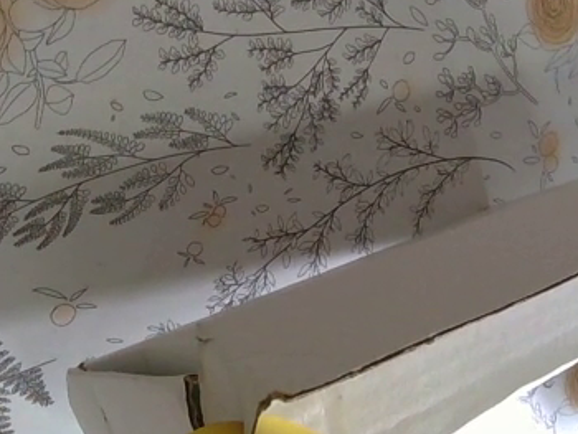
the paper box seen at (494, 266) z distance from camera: 15.2 cm
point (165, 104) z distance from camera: 22.2 cm
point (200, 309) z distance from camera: 24.3 cm
